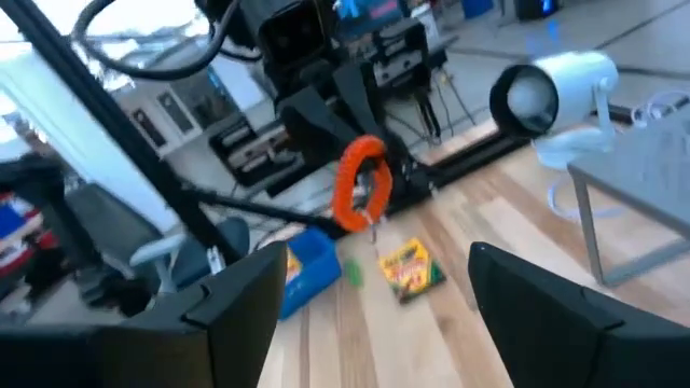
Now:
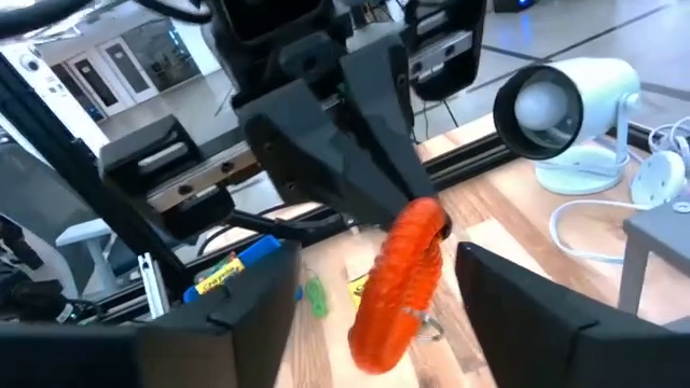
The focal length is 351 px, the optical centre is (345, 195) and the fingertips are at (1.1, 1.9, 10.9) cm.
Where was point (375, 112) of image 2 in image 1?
[352, 101]
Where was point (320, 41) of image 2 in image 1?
[323, 64]
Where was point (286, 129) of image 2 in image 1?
[303, 113]
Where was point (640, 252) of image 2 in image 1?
[582, 187]
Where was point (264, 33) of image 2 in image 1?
[292, 62]
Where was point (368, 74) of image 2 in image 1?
[348, 80]
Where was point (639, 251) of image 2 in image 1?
[581, 186]
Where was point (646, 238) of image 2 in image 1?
[581, 174]
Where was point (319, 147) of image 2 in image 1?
[321, 121]
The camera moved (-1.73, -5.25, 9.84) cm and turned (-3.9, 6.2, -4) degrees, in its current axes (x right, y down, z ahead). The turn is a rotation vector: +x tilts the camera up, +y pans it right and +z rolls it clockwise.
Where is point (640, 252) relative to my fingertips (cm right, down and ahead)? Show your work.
In image 1: (582, 187)
Lens distortion: small
Corrected for the turn = (582, 187) rotated by (3.9, -6.2, 4) degrees = (532, 179)
Parallax in x = 532 − 640 = -108 px
Pixels from centre = 532 − 345 = 187 px
Depth = (focal length × move right − pixels from centre × move ahead) ÷ parallax = (351 × (-1.73) − 187 × 9.84) ÷ (-108) = (-607.23 − 1840.08) ÷ (-108) = -2447.31 ÷ (-108) = 22.7 cm
Right of the camera ≈ 19.3 cm
Down from the camera ≈ 3.8 cm
Offset = (right, down, depth) − fingertips = (19.3, 3.8, 22.7) − (1.1, 1.9, 10.9) = (18.2, 1.9, 11.8) cm
If I closed now, would that point be between the fingertips? no
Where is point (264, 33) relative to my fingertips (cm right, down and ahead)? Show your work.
In image 1: (292, 62)
Lens distortion: small
Corrected for the turn = (292, 62) rotated by (3.9, -6.2, 4) degrees = (261, 26)
Parallax in y = 26 − 33 = -7 px, too small to triangulate
Depth ≈ 14.7 cm
Right of the camera = (x − centre x) × depth ÷ focal length = (264 − 345) × 14.7 ÷ 351 = -3.4 cm
Down from the camera = (y − centre y) × depth ÷ focal length = (33 − 195) × 14.7 ÷ 351 = -6.8 cm
Offset = (right, down, depth) − fingertips = (-3.4, -6.8, 14.7) − (1.1, 1.9, 10.9) = (-4.5, -8.7, 3.8) cm
If I closed now, would that point be between the fingertips? no
